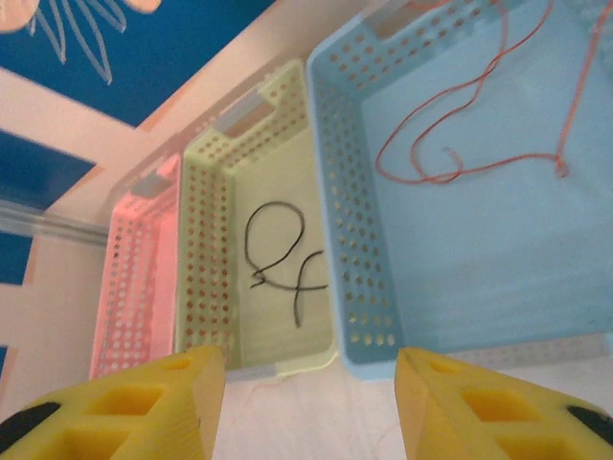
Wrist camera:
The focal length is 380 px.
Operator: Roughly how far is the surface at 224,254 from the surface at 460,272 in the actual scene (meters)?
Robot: I get 0.29m.
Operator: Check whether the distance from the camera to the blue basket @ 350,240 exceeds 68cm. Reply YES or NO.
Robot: NO
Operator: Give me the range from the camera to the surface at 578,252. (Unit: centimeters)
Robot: 25cm from the camera.
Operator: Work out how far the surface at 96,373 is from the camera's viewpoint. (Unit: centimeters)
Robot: I'd estimate 50cm.
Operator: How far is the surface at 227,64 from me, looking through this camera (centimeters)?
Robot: I'd estimate 41cm.
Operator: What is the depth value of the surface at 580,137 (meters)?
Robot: About 0.26m.
